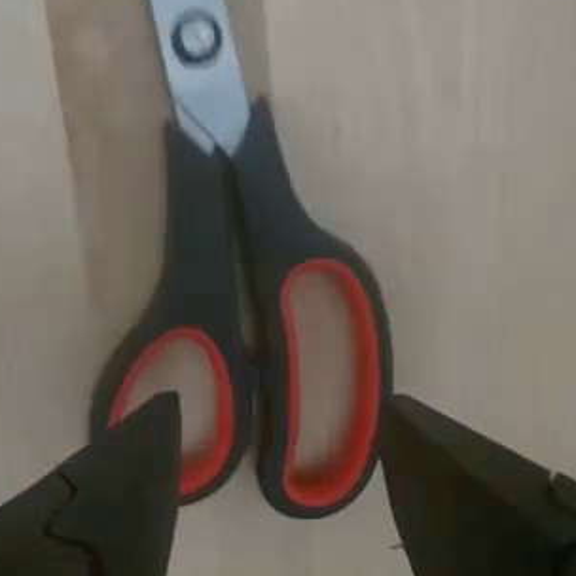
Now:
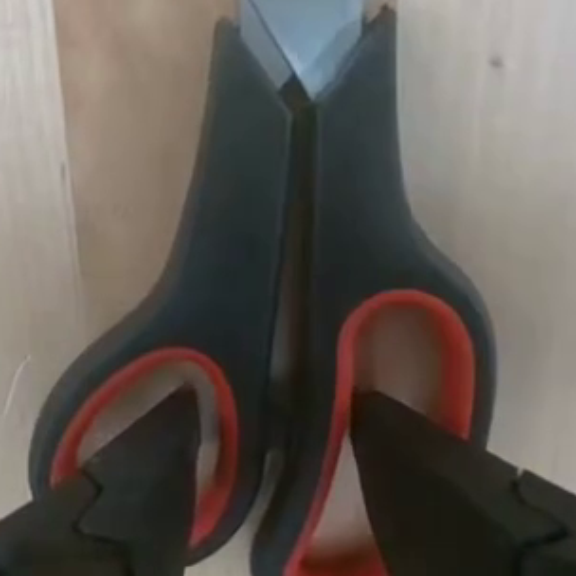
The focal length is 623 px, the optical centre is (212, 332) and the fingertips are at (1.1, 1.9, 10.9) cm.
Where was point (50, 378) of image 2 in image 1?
[98, 371]
